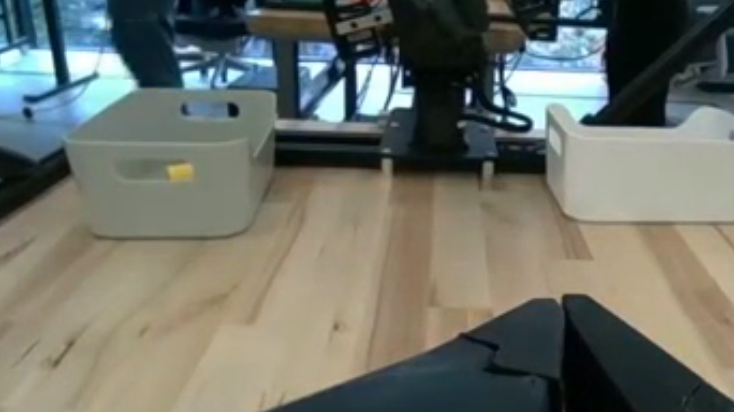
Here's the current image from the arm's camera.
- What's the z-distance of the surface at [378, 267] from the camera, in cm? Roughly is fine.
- 54 centimetres
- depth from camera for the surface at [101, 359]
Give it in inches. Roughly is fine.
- 17 inches
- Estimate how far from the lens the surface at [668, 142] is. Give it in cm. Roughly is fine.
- 58 centimetres
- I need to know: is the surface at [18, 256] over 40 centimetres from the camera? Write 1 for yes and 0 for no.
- 1
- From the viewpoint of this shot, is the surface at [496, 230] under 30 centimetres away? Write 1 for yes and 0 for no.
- 0
